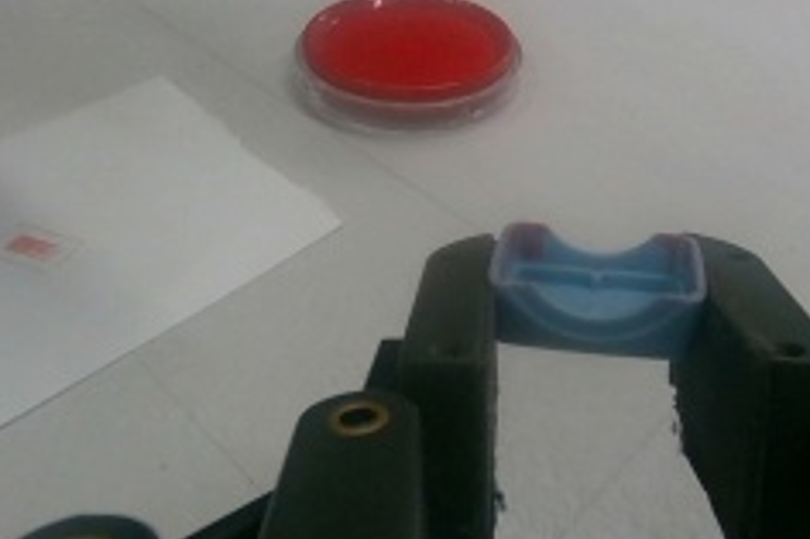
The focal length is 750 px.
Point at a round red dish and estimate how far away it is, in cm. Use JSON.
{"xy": [406, 53], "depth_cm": 26.2}
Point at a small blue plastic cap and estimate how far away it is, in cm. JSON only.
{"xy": [585, 300], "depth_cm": 8.2}
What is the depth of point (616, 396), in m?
0.177
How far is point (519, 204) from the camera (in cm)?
22.6
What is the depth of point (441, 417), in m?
0.064
